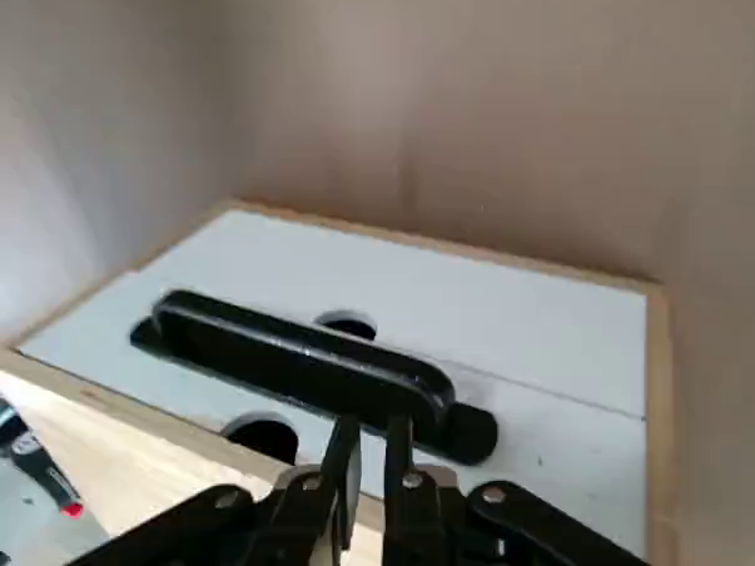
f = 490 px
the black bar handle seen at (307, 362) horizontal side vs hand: left
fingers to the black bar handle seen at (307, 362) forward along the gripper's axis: 0.063 meters
